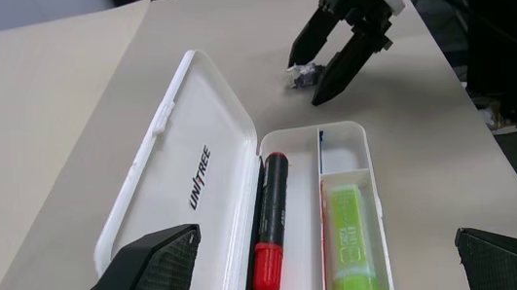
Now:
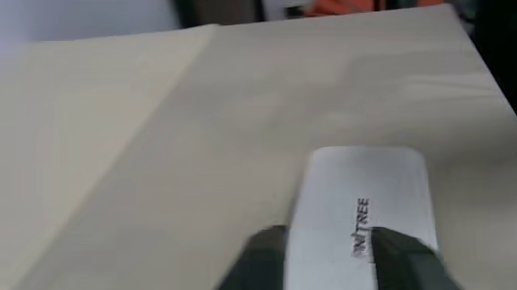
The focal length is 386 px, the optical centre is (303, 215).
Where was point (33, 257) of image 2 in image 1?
[19, 273]
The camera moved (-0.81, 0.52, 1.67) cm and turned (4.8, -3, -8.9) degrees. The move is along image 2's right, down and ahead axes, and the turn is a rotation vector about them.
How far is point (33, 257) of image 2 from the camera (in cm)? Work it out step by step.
Match in image 1: (19, 273)
Lens distortion: too large to triangulate
Depth ≈ 29.0 cm
